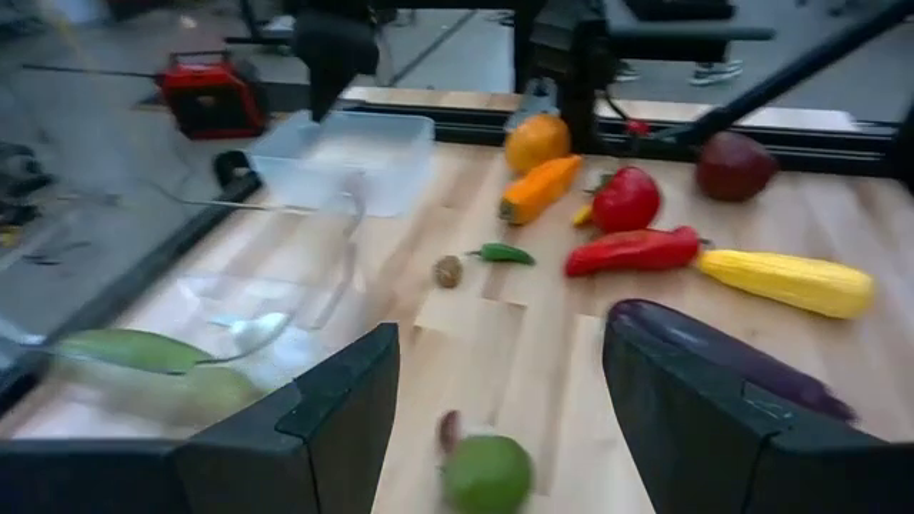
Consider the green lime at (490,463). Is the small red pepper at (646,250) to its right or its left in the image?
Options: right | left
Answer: right
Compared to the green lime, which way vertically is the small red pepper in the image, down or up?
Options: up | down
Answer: up
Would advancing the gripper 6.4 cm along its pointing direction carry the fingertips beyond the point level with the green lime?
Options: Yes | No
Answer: No
